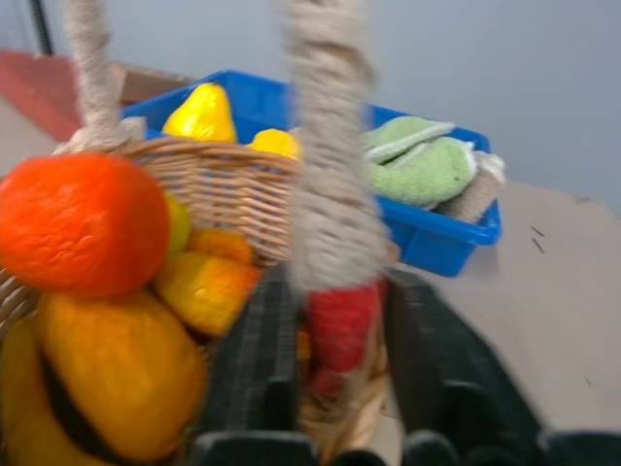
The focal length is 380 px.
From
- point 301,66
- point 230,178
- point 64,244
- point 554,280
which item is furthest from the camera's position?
point 554,280

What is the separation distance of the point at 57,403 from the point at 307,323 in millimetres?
128

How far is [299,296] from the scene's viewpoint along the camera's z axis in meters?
0.079

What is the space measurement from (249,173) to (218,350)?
0.186 meters

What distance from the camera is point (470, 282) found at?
34.4 cm

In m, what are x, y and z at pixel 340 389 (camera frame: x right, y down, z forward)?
(0.008, 0.039, 0.096)

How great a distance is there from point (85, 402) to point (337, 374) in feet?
0.359

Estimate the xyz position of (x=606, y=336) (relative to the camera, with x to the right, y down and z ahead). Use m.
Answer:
(0.251, 0.087, 0.317)

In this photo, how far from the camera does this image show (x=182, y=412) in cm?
15.4

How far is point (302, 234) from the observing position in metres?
0.075

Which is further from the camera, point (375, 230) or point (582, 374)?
point (582, 374)

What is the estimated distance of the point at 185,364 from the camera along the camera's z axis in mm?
161

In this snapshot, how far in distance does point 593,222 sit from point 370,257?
53.7 centimetres

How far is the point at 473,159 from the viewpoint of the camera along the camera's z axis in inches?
12.89

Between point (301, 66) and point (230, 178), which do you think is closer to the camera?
point (301, 66)

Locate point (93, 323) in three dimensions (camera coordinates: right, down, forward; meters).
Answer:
(-0.085, 0.037, 0.152)

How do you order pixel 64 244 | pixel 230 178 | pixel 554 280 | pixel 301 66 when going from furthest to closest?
1. pixel 554 280
2. pixel 230 178
3. pixel 64 244
4. pixel 301 66

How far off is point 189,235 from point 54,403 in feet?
0.345

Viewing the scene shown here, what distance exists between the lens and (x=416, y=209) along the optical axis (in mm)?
308

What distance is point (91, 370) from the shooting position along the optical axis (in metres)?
0.144

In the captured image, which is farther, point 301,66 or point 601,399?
point 601,399

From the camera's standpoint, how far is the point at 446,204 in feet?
1.090

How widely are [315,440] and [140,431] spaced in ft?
0.258
